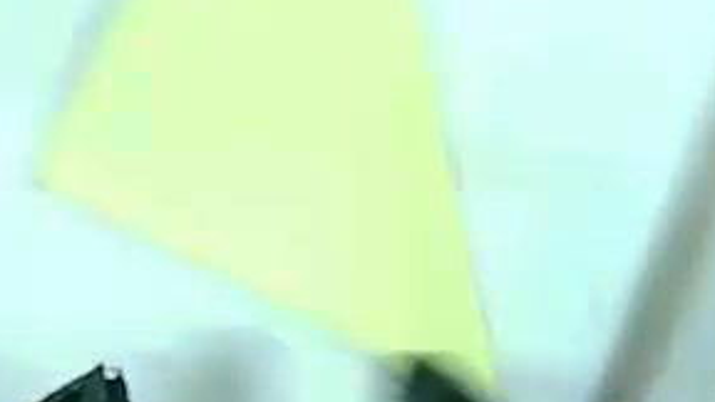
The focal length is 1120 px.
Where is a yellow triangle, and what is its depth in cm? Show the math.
Pixel: (249, 122)
Edges: (77, 88), (417, 26)
Size in the image = sqrt((417 - 77)^2 + (88 - 26)^2) = 346 px
True size: about 4.5 cm
Distance = focal length * true size / size in the image = 1120 * 4.5 / 346 = 14.6 cm
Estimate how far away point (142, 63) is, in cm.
14.7
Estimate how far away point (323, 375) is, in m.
0.168
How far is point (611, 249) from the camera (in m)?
0.158
